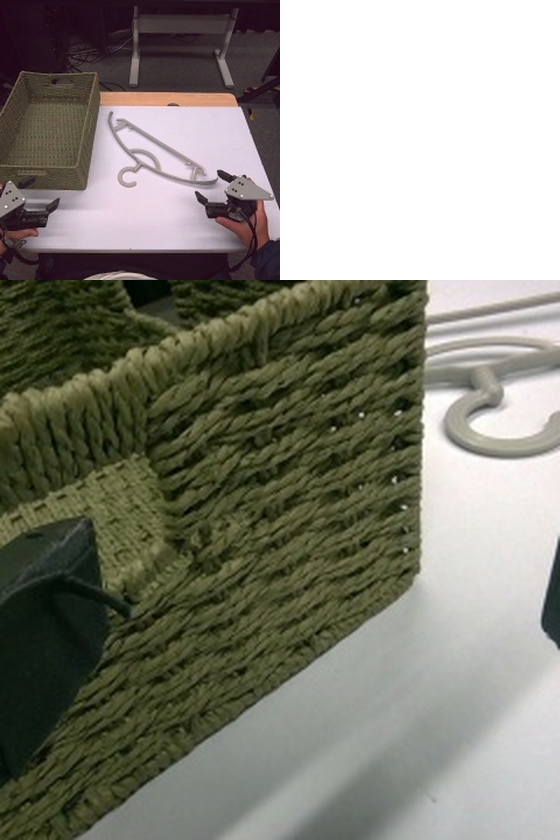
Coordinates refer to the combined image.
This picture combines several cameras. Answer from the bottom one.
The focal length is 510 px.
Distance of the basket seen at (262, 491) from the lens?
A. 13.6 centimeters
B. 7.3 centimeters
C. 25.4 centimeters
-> A. 13.6 centimeters
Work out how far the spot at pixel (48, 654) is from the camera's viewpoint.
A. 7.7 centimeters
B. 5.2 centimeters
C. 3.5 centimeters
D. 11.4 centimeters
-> A. 7.7 centimeters
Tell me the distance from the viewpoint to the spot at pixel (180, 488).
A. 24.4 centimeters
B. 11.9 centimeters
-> B. 11.9 centimeters
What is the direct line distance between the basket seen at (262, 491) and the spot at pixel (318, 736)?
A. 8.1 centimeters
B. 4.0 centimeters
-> A. 8.1 centimeters
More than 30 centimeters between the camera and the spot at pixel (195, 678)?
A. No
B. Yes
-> A. No
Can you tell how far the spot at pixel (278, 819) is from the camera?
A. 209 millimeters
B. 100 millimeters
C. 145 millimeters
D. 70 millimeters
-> C. 145 millimeters
